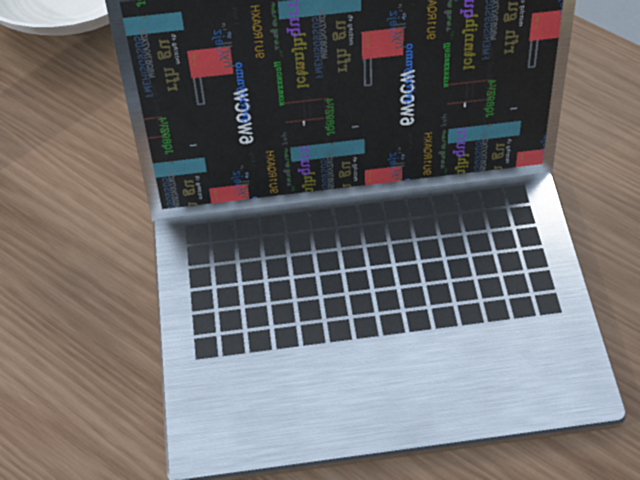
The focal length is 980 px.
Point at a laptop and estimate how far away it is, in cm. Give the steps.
Location: (359, 229)
Opposite edges: (154, 242), (557, 191)
Size in pixels = √((557 - 154)² + (242 - 191)²) = 406 px
Actual size ≈ 31.1 cm
Distance = focal length × actual size / size in pixels = 980 × 31.1 / 406 = 75.1 cm
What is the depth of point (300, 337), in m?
0.69
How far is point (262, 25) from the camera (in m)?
0.65
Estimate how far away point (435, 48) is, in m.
0.68
